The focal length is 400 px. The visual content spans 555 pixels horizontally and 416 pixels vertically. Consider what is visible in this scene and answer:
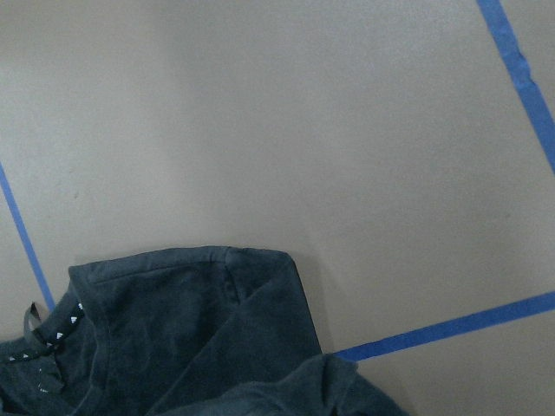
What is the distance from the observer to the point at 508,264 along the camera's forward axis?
0.226m

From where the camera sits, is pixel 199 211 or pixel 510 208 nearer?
pixel 510 208

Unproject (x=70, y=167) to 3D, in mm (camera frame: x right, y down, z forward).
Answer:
(-173, -33, 334)

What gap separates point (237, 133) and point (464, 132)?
5.64 inches

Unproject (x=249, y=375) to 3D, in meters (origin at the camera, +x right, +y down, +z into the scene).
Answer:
(-0.021, 0.121, 0.287)

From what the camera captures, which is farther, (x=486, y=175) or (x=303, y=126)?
(x=303, y=126)

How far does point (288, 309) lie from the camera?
271 mm

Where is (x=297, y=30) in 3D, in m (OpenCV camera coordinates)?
(0.012, -0.113, 0.256)

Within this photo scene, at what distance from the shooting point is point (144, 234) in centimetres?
31.4

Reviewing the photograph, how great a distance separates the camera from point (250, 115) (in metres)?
0.273

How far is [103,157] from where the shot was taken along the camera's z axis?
321 mm

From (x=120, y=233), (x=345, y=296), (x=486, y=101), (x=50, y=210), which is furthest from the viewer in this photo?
(x=50, y=210)

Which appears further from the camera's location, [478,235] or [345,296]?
[345,296]

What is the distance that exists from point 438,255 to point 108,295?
0.249m

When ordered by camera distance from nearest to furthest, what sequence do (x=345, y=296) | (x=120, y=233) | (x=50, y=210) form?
1. (x=345, y=296)
2. (x=120, y=233)
3. (x=50, y=210)

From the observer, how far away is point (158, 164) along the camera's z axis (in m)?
0.303

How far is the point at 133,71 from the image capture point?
303mm

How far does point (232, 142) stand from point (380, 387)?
18.9 centimetres

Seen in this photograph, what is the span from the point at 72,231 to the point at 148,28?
0.586 ft

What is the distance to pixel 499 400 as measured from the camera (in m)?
0.234

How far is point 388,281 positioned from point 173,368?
18.0 centimetres

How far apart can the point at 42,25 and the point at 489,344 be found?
405 mm

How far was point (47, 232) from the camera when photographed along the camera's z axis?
13.84 inches
